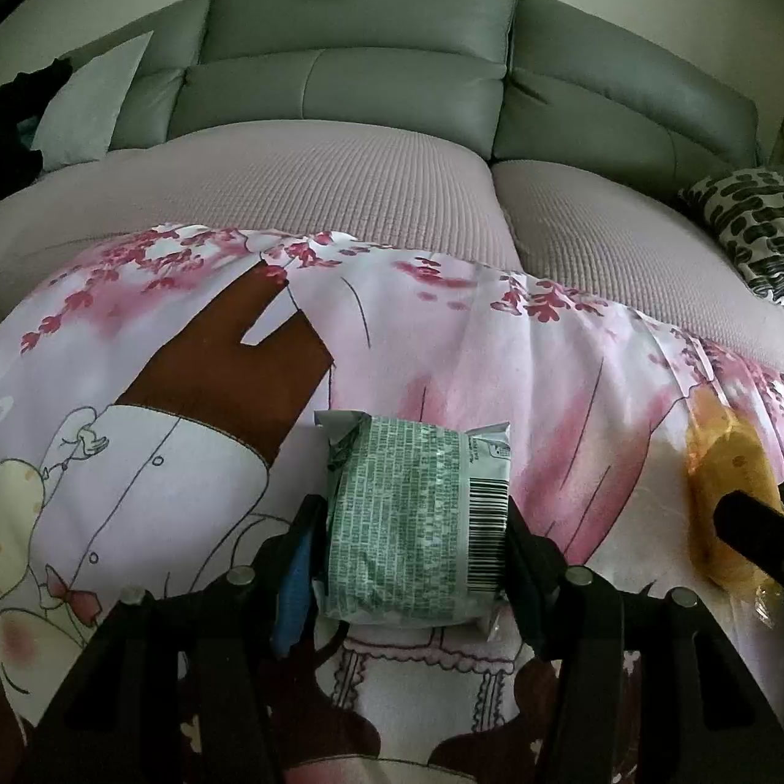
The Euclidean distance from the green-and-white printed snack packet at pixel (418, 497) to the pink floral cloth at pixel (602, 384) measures 0.132 metres.
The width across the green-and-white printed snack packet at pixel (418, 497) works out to 0.048 metres.
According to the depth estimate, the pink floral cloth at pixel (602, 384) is 0.178 metres from the camera.
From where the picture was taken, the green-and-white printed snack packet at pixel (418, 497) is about 0.100 metres away.
